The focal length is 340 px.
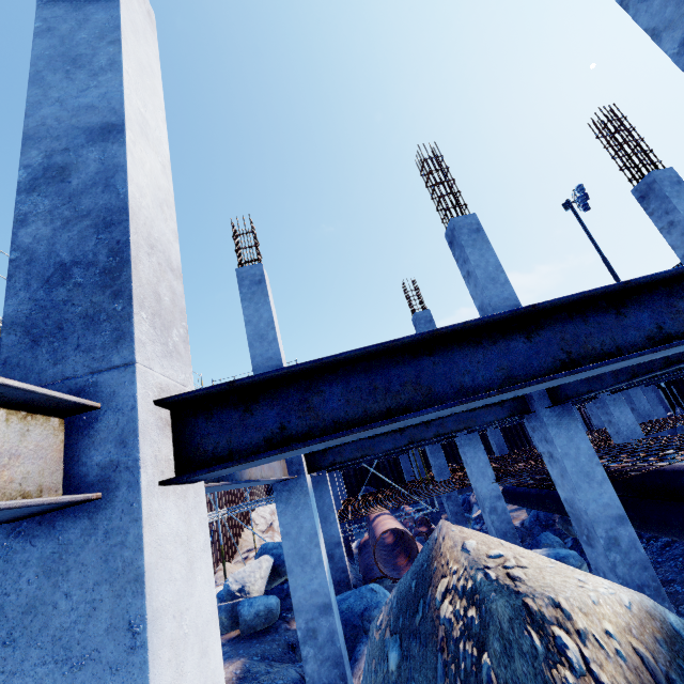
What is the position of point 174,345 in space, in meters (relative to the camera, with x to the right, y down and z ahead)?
(-0.96, 0.02, 1.96)

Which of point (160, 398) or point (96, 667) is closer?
point (96, 667)

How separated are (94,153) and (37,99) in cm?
67

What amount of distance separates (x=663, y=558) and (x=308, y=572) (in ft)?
27.3

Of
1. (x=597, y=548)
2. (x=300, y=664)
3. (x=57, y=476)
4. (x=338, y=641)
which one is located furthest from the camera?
(x=300, y=664)

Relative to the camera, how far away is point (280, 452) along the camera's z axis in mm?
1479

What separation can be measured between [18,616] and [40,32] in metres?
3.49

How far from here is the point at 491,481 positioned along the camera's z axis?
34.3 ft

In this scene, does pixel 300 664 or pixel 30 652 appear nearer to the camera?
pixel 30 652

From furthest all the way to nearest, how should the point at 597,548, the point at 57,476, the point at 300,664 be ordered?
the point at 300,664
the point at 597,548
the point at 57,476

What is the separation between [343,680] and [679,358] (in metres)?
6.18

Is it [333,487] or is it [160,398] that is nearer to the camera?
[160,398]

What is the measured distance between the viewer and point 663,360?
13.2ft

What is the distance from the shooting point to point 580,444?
6.05 metres

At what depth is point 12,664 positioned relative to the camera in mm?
1143

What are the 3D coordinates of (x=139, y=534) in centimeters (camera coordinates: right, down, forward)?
(-75, 71, 127)

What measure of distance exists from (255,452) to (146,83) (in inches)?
116

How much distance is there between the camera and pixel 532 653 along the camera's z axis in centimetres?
221

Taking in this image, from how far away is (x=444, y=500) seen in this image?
1509cm

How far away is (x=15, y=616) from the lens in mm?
1189

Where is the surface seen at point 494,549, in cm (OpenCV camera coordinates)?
(130, 177, 291)

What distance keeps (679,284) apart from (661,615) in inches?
86.9

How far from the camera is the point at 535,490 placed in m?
11.7
